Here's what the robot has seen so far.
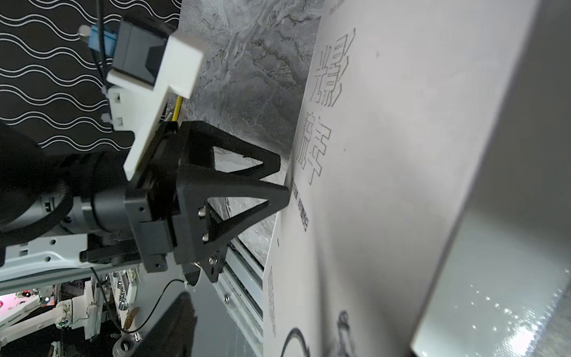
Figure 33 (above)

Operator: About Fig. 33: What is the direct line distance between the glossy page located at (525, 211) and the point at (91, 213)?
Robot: About 26.3 cm apart.
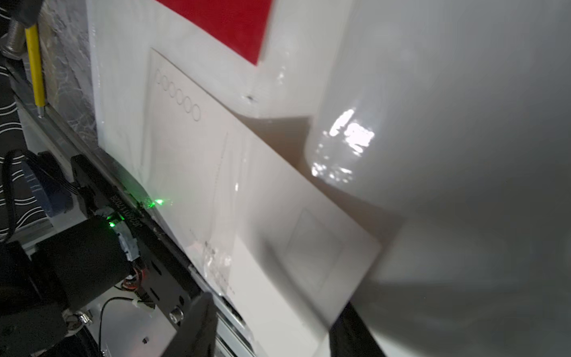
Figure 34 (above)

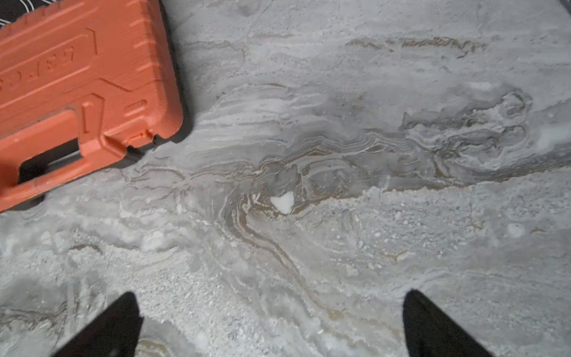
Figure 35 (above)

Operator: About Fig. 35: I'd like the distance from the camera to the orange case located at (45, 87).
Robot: The orange case located at (45, 87) sits about 24.6 cm away.
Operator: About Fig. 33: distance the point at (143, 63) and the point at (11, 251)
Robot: Approximately 29.4 cm.
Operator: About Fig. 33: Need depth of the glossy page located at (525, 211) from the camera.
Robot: That's 15.7 cm.
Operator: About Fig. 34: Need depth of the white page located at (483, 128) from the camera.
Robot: Looks like 6.0 cm.
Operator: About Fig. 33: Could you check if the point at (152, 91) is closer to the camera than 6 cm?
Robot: No.
